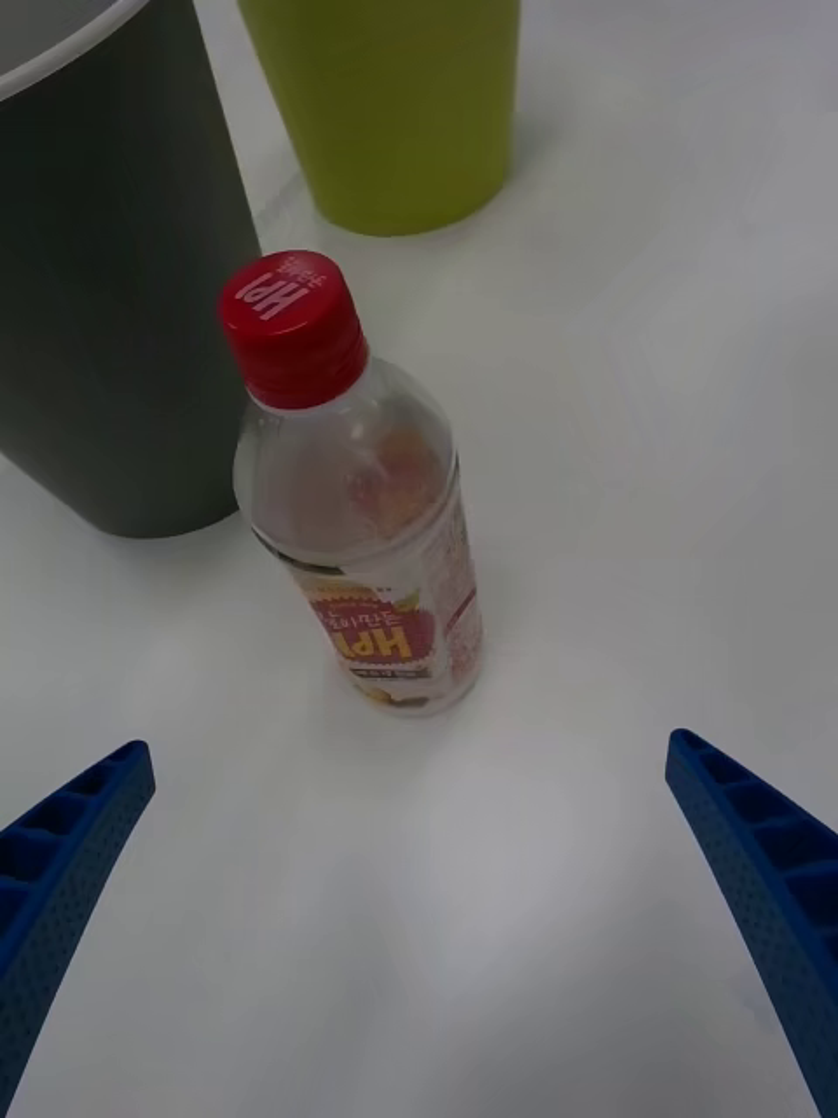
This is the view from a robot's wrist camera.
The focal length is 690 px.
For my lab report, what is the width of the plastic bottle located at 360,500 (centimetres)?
6.4 centimetres
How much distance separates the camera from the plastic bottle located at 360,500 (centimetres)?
18.5 centimetres
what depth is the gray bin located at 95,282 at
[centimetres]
24.6 centimetres
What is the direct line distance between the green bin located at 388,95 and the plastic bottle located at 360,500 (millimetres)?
343 millimetres
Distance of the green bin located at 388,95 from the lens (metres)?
0.406 metres
